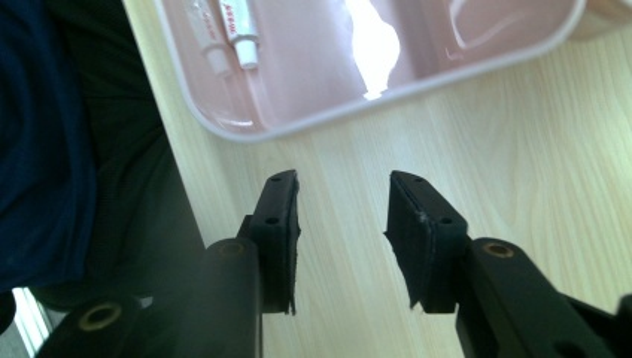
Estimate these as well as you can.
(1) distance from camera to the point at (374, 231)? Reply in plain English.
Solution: 25.8 centimeters.
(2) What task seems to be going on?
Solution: The open gripper seems to be getting ready to move a small tube into or out of a pink bin.
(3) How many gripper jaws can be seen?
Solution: Two
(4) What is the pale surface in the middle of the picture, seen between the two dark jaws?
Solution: A light wood-grain tabletop
